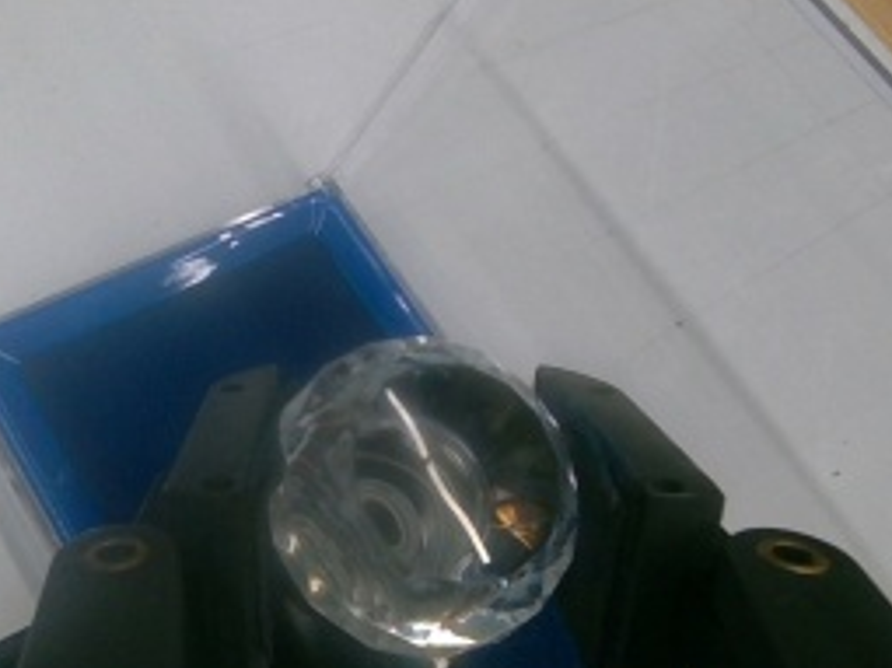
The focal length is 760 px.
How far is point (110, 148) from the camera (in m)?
0.176
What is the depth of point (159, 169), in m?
0.177
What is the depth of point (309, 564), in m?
0.086
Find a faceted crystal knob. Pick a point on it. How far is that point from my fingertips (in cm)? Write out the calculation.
Where the fingertips would meet: pixel (404, 457), depth ≈ 11.2 cm
Faceted crystal knob: pixel (421, 501), depth ≈ 8.8 cm
Forward = object depth − fingertip depth = 8.8 − 11.2 = -2.4 cm
Right of the fingertips ≈ 0.0 cm
Down from the fingertips ≈ 0.4 cm
Straight-line distance = √(forward² + right² + down²) = √((-2.4)² + 0.0² + 0.4²) = 2.4 cm
